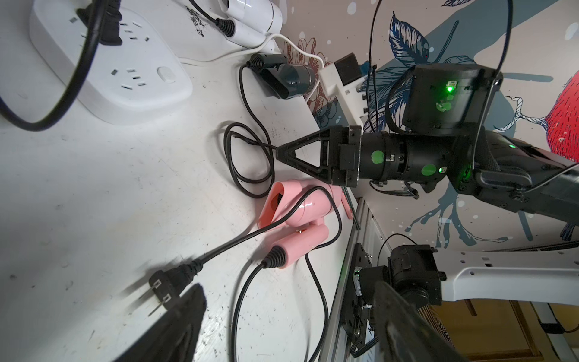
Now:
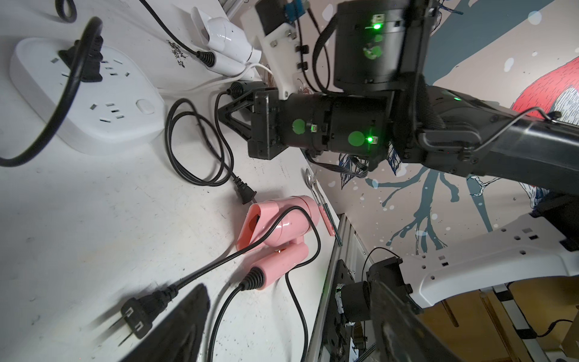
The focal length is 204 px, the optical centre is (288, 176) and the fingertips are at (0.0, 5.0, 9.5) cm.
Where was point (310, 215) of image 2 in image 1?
[333, 197]
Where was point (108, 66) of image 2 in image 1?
[128, 29]
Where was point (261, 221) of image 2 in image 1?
[284, 200]
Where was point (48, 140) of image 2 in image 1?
[69, 105]
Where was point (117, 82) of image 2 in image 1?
[137, 47]
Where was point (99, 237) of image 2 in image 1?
[125, 208]
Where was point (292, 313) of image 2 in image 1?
[312, 292]
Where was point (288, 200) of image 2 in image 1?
[311, 180]
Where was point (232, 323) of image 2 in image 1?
[254, 299]
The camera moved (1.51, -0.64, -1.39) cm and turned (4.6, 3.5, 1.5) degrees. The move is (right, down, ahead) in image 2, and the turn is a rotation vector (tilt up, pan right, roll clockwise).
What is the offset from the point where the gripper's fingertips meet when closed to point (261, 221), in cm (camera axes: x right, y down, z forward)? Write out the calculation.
Same point in image 1: (284, 200)
Lens distortion: small
Corrected for the turn = (284, 200) rotated by (-4.6, -3.5, -1.5) degrees = (272, 217)
Disparity in x = 272 - 261 = 11 px
Pixels from centre = 272 - 288 = -16 px
Depth = (focal length * move right - pixels from centre * move ahead) / disparity = (204 * 1.51 - (-16) * (-1.39)) / 11 = (308.04 - 22.24) / 11 = 285.8 / 11 = 26.0 cm
Right of the camera: about -3.4 cm
Down from the camera: about 5.3 cm
From the fingertips = (right, down, depth) - fingertips = (-3.4, 5.3, 26.0) - (0.0, 5.0, 9.5) = (-3.4, 0.3, 16.5) cm
Would the fingertips close on that exact spot? no
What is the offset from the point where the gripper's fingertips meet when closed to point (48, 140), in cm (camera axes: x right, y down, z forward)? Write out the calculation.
Same point in image 1: (69, 105)
Lens distortion: small
Corrected for the turn = (69, 105) rotated by (-4.6, -3.5, -1.5) degrees = (45, 125)
Disparity in y = 125 - 140 = -15 px
Pixels from centre = 125 - 176 = -51 px
Depth = (focal length * move down - pixels from centre * move ahead) / disparity = (204 * (-0.64) - (-51) * (-1.39)) / (-15) = (-130.56 - 70.89) / (-15) = -201.45 / (-15) = 13.4 cm
Right of the camera = (x - centre x) * depth / focal length = (48 - 288) * 13.4 / 204 = -15.8 cm
Down from the camera = (y - centre y) * depth / focal length = (140 - 176) * 13.4 / 204 = -2.4 cm
From the fingertips = (right, down, depth) - fingertips = (-15.8, -2.4, 13.4) - (0.0, 5.0, 9.5) = (-15.8, -7.4, 3.9) cm
Would the fingertips close on that exact spot? no
